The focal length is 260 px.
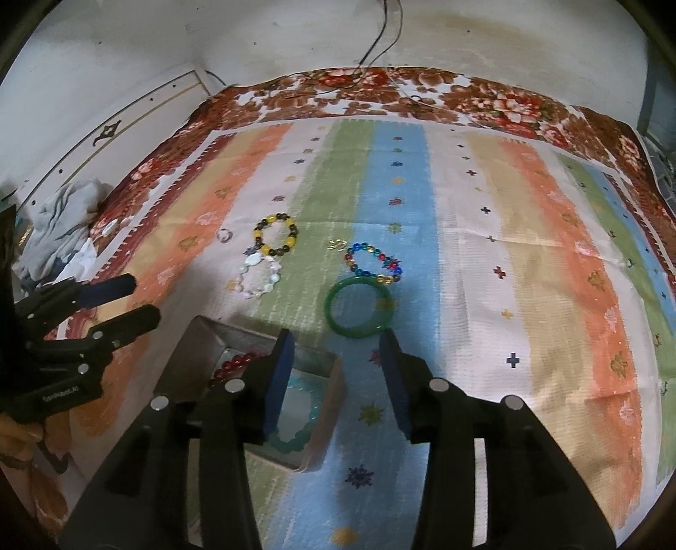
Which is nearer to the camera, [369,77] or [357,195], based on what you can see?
[357,195]

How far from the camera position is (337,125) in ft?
1.923

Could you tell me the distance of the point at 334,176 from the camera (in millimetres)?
441

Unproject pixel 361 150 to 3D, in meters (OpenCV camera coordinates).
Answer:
(0.047, -0.251, 0.489)

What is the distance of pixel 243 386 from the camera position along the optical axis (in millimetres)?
75

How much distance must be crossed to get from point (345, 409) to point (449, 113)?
31.02 inches

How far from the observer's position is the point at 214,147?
63.2cm

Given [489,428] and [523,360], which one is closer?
[489,428]

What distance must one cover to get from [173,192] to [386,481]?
662 millimetres

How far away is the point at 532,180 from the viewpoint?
0.392 meters

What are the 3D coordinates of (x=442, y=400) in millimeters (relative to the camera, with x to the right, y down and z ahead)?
(32, 39, 69)

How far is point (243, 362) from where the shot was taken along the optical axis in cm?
24.5

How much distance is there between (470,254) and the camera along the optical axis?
0.304m

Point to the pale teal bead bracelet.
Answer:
[297, 416]

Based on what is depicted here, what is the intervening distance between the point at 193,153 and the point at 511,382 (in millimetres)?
884

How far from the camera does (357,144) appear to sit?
510mm

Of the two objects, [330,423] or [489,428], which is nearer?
[489,428]

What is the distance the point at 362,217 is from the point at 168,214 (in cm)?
39.9
